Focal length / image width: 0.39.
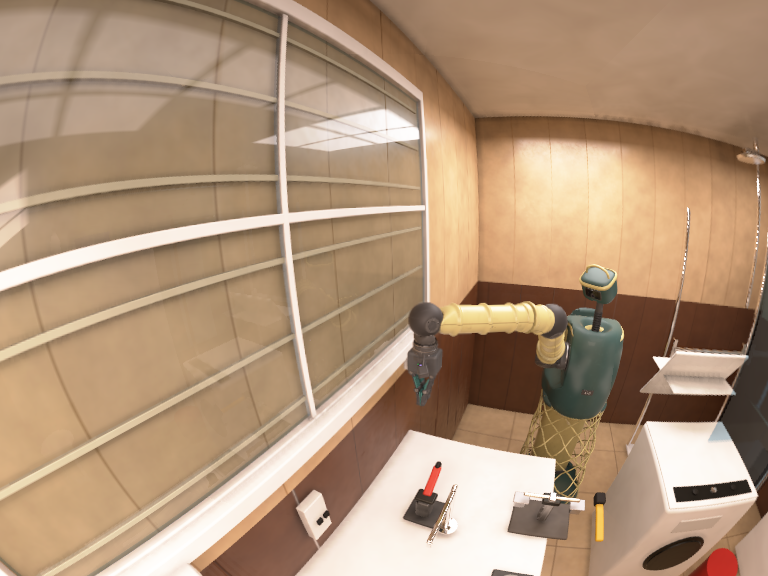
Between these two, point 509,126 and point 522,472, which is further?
point 509,126

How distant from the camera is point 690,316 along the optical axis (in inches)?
61.03

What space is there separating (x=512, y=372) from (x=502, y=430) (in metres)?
0.544

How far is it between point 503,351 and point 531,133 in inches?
73.17

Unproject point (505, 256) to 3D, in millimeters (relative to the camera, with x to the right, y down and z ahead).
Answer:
(986, -256, 2278)

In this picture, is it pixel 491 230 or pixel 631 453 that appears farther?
pixel 491 230

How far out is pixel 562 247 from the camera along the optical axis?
203.3cm

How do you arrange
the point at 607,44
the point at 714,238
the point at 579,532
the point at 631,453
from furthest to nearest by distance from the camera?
the point at 714,238
the point at 579,532
the point at 631,453
the point at 607,44

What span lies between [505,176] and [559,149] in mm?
503

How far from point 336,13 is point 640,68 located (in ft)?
4.528

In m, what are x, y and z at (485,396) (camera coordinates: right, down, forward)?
(0.992, 1.060, 2.672)

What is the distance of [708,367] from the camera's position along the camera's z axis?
0.848 m

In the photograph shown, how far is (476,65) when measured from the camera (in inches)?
45.34

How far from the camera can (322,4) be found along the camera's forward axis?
49.9cm

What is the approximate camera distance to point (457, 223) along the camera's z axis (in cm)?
168.7

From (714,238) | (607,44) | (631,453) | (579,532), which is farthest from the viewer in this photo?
(714,238)

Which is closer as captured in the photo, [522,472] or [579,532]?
[522,472]

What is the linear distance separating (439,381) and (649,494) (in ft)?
4.393

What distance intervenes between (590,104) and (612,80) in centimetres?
45.5

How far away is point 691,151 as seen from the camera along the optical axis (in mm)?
1250

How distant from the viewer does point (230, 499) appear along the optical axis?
400 mm

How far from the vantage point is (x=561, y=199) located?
1.943 m

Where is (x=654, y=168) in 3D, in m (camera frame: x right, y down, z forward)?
(2.069, -0.914, 1.482)
